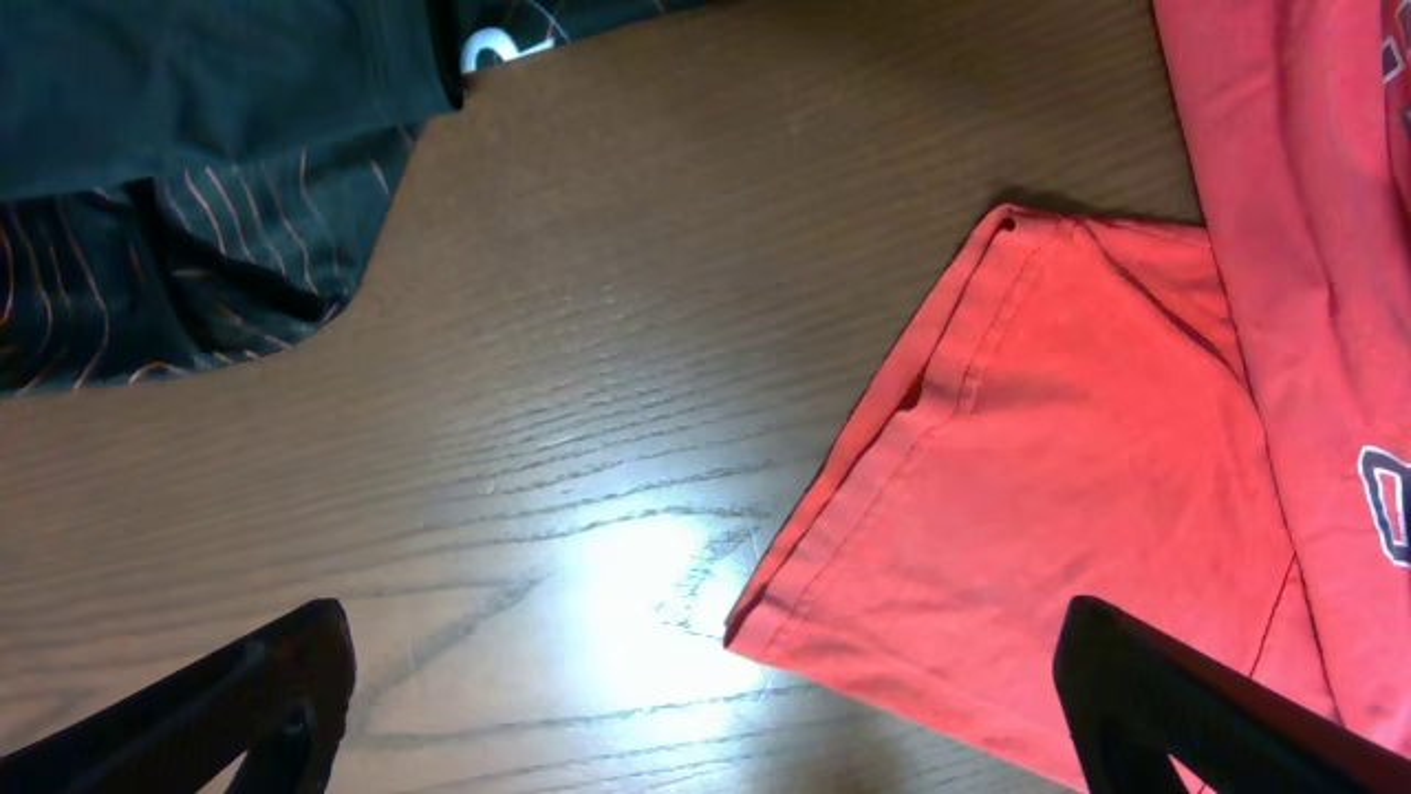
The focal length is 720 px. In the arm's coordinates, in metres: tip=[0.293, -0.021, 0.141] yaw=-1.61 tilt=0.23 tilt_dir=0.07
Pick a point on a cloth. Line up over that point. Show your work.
Cloth: at (212, 120)
Going straight down, the gripper lands at: (713, 405)
Offset right in the picture ≈ -0.163 m
Offset up in the picture ≈ 0.093 m
Picture right, in the arm's axes = (cos(yaw), sin(yaw)) = (cos(-1.61), sin(-1.61)) = (-0.039, -0.999)
Picture up, in the arm's axes = (-sin(yaw), cos(yaw)) = (0.999, -0.039)
Move = offset right × picture right + offset up × picture up = -0.163 × (-0.039, -0.999) + 0.093 × (0.999, -0.039) = (0.099, 0.159) m
New position = tip + move = (0.293, -0.021) + (0.099, 0.159) = (0.392, 0.138) m
Distance to move = √(0.099² + 0.159²) = 0.187 m
Already lined up (within 0.02 m)? 0.187 ≥ 0.02, so no
